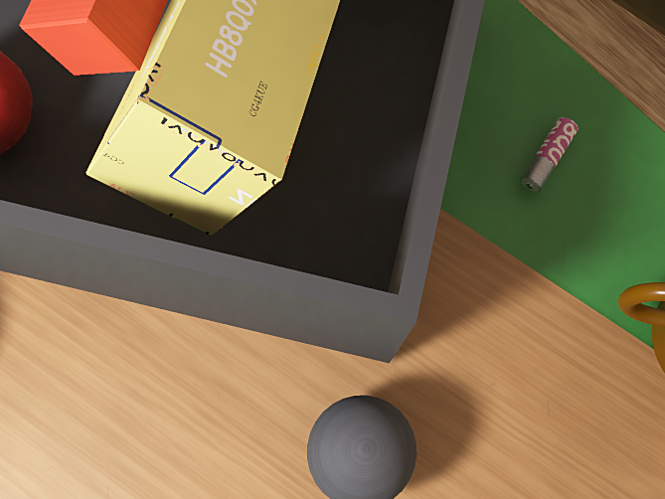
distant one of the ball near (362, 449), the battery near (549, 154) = battery
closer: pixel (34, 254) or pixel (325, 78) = pixel (34, 254)
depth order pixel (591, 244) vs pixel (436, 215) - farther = pixel (591, 244)
